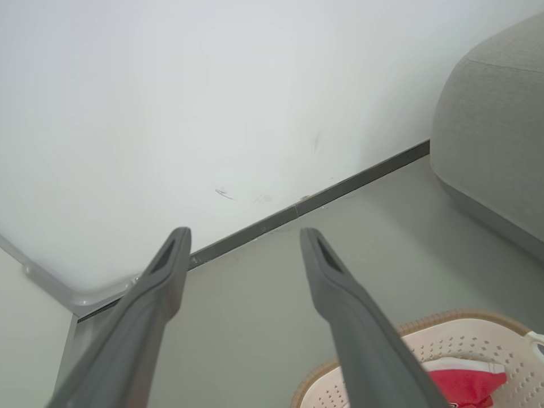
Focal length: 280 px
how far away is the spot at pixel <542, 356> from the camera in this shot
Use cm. 29.0 centimeters
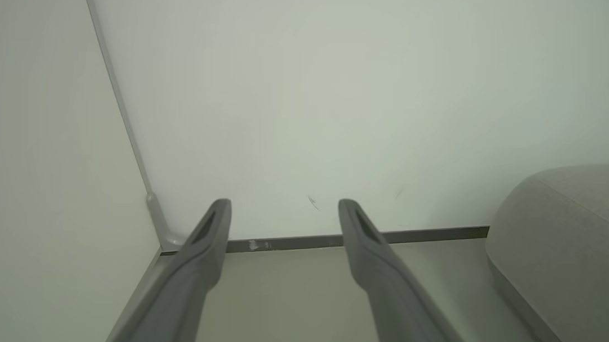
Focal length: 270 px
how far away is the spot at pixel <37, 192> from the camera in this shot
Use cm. 41.9 centimeters
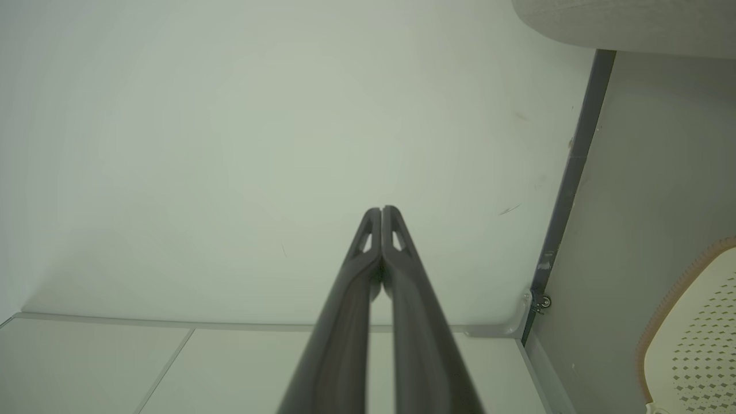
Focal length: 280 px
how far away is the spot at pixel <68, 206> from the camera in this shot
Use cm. 83.2 centimeters
